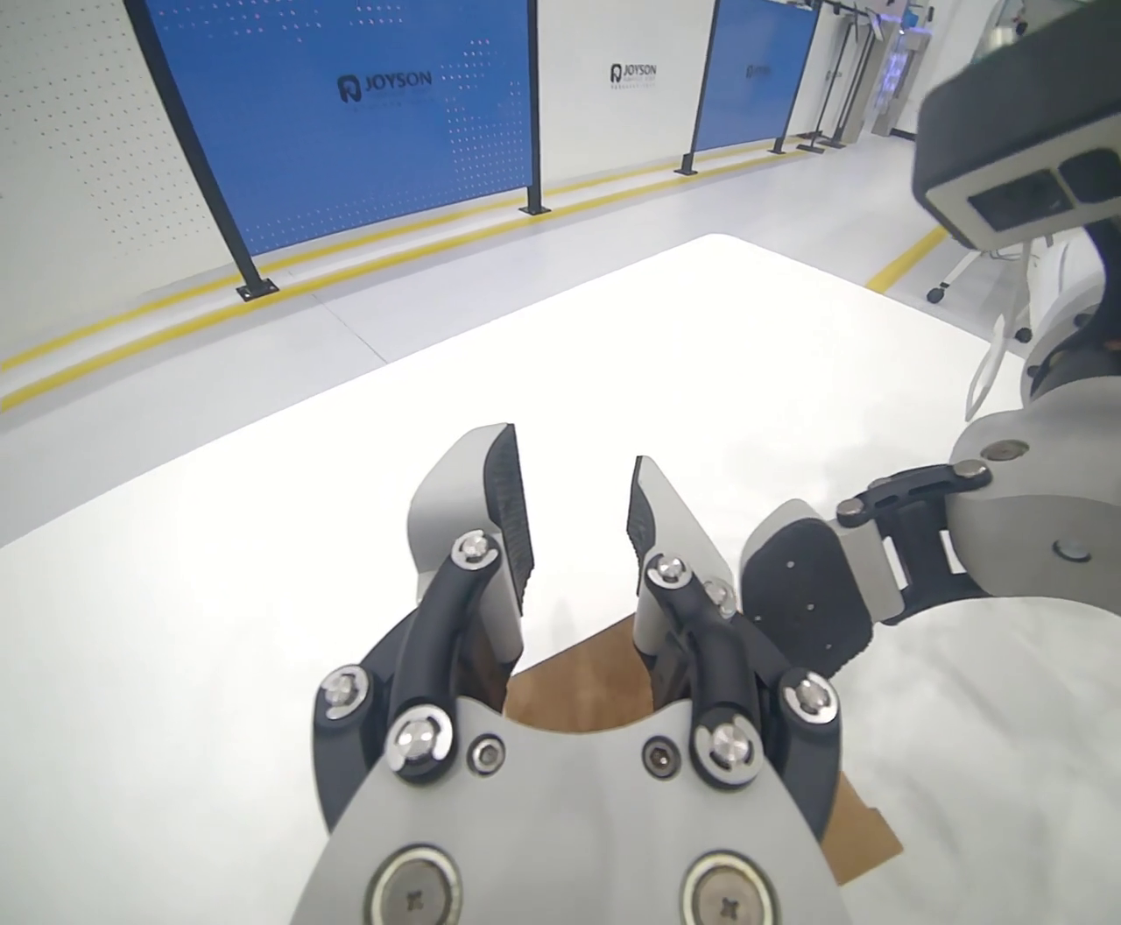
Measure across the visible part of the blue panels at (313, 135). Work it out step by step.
Physical span ≈ 148.8 cm
Edges: (180, 140), (531, 128)
Span in the image = √((531 − 180)² + (140 − 128)²) = 351 px
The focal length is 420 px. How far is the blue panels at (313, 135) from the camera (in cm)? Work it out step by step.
Depth = focal length × physical span / span in the image = 420 × 148.8 / 351 = 178.1 cm
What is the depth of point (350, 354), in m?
1.471
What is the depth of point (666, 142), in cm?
274.3
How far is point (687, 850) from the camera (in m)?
0.048
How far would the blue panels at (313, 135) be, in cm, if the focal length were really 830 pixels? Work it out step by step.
Depth = focal length × physical span / span in the image = 830 × 148.8 / 351 = 351.9 cm
